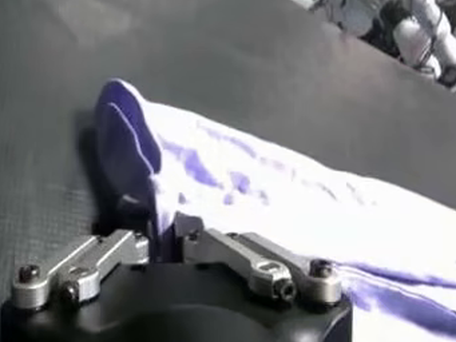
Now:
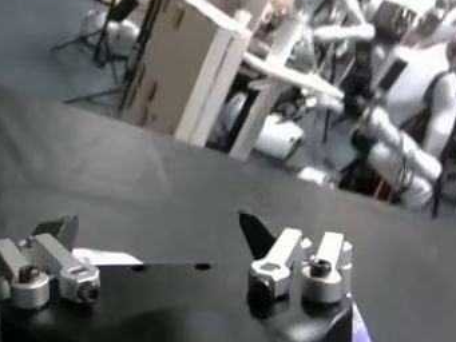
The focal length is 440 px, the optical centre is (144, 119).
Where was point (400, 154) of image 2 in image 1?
[431, 33]
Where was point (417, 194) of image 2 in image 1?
[429, 74]
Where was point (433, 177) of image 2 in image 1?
[453, 61]
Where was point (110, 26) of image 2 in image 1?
out of view
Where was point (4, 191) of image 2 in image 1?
[133, 24]
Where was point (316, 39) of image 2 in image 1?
out of view
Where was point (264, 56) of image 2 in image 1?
out of view
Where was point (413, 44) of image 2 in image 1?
out of view
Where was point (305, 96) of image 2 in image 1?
out of view
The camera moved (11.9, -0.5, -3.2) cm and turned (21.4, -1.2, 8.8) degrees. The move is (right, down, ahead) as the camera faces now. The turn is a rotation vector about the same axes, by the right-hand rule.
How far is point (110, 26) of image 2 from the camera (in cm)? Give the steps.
In image 1: out of view, so can't triangulate
Estimated depth ≈ 370.2 cm
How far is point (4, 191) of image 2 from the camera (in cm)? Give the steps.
In image 1: (133, 24)
Lens distortion: small
Without the rotation = (133, 24) rotated by (-21.4, 1.2, -8.8) degrees = (141, 192)
Parallax in x = 141 - 4 = 137 px
Pixels from centre = 141 - 144 = -3 px
Depth = (focal length * move right - pixels from centre * move ahead) / parallax = (440 * 11.9 - (-3) * (-3.2)) / 137 = (5236 - 9.6) / 137 = 5226.4 / 137 = 38.1 cm
